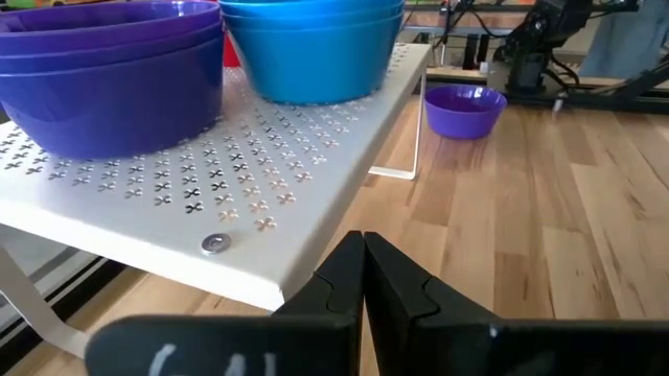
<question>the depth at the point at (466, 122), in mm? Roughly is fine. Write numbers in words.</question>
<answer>four hundred seventy-nine millimetres</answer>
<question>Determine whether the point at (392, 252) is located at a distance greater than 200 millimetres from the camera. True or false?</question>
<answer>false</answer>
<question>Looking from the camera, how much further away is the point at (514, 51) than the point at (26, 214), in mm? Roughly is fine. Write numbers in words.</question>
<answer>four hundred thirty millimetres</answer>
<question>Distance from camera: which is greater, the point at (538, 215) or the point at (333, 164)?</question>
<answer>the point at (538, 215)</answer>
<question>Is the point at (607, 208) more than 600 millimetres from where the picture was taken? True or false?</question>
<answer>false</answer>
